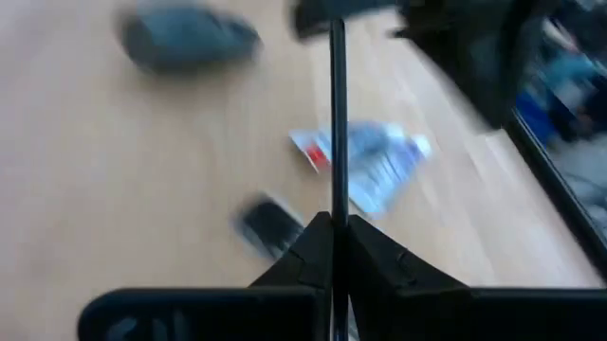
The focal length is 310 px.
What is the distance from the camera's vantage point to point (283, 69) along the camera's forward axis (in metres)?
0.267

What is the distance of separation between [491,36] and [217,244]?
0.161 meters

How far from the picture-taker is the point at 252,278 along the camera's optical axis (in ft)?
0.490

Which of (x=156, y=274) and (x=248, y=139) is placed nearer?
(x=156, y=274)

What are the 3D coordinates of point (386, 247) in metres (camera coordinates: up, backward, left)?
(-0.019, -0.077, -0.020)

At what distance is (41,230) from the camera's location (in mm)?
121

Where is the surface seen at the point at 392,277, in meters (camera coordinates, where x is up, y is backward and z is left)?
(-0.021, -0.062, -0.018)

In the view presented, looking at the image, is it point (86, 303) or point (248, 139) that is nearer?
point (86, 303)

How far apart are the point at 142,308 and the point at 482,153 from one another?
38.0 centimetres

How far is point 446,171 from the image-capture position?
0.942ft

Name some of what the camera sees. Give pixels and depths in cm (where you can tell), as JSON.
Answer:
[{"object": "dark stick", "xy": [334, 201]}, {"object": "white-and-blue tube", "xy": [372, 168], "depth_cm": 22.5}]

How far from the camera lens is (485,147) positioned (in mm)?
358

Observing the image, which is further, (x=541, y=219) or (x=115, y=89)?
(x=541, y=219)

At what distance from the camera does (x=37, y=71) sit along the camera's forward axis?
0.536ft

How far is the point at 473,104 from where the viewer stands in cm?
15.8

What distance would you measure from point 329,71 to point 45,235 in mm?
251

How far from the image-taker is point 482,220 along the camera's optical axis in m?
0.269

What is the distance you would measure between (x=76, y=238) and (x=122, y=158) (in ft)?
0.147
